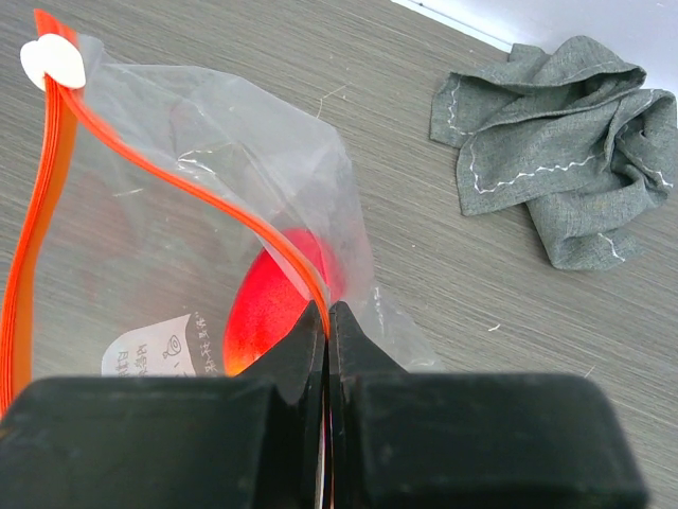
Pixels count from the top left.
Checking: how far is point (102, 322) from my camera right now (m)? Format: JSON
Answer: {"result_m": 0.323}
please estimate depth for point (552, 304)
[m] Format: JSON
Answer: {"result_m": 0.381}
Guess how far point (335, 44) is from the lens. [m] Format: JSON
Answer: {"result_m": 0.433}
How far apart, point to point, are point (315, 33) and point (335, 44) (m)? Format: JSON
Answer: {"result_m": 0.024}
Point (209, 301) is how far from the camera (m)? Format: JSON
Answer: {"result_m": 0.339}
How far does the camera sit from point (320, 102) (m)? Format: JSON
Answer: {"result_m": 0.410}
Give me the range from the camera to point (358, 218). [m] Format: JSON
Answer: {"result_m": 0.374}
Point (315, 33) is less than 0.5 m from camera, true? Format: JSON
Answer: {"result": true}
